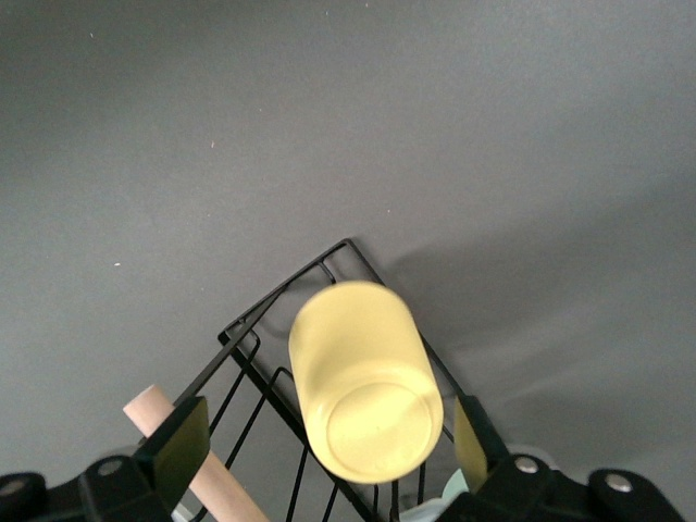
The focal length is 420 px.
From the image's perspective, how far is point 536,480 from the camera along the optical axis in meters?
0.099

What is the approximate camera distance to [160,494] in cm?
11.5

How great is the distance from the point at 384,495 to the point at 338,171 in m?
0.273

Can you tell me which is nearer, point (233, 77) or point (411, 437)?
point (411, 437)

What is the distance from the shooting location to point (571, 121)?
27.6cm

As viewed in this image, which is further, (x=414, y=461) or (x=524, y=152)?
(x=524, y=152)

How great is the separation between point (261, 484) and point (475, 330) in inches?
9.18

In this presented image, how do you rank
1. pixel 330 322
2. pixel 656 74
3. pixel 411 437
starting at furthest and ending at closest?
pixel 656 74 → pixel 330 322 → pixel 411 437

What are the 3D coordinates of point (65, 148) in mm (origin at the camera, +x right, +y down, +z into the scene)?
(-218, -87, 319)

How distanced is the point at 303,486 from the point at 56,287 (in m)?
0.271

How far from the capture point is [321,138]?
29.6cm

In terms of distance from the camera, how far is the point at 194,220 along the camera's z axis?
32.1 centimetres

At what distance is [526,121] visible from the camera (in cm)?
27.9

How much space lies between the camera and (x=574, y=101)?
0.273 meters

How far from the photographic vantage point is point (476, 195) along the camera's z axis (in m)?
0.294

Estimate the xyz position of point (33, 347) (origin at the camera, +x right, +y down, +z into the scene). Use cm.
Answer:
(-27.8, 7.4, 36.4)

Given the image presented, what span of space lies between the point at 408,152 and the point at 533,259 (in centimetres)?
11.7

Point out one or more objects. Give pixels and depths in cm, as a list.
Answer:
- yellow cup [365, 383]: 16.9 cm
